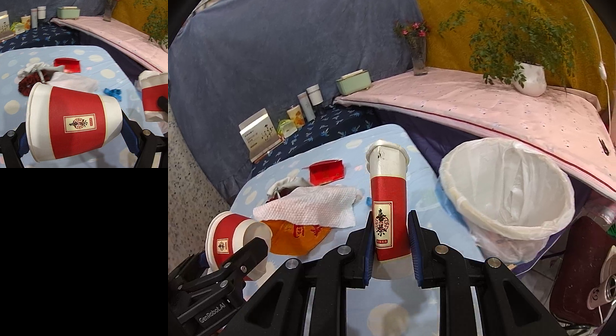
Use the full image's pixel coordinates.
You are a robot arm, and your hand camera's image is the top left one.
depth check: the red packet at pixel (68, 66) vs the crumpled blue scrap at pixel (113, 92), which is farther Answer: The red packet lies farther out.
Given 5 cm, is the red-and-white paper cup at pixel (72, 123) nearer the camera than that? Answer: No.
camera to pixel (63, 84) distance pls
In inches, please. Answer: About 7.3 in.
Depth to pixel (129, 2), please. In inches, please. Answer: Depth: 33.6 in.
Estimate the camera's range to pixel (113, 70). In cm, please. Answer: About 40.5 cm from the camera.
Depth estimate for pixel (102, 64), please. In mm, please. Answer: Roughly 427 mm from the viewpoint.
